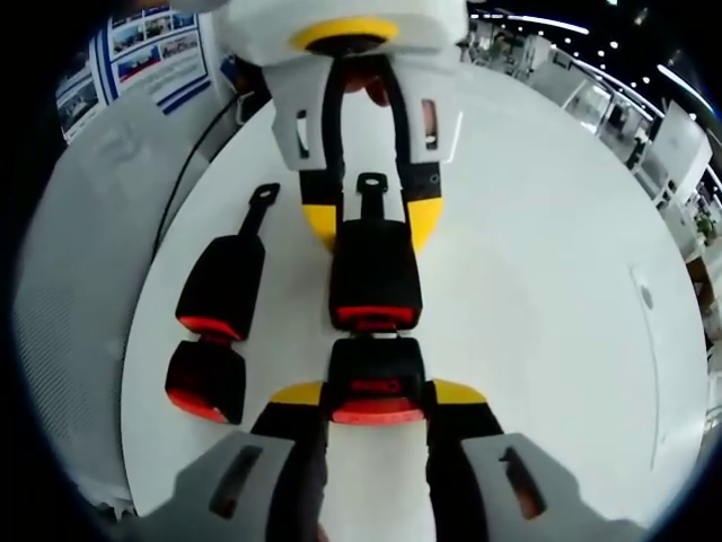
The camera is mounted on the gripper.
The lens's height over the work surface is 0.144 m.
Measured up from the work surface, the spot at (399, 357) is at 0.024 m.
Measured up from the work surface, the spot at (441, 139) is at 0.090 m.
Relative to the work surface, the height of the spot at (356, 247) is 0.028 m.
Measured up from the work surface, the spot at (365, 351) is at 0.023 m.
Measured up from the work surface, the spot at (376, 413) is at 0.023 m.
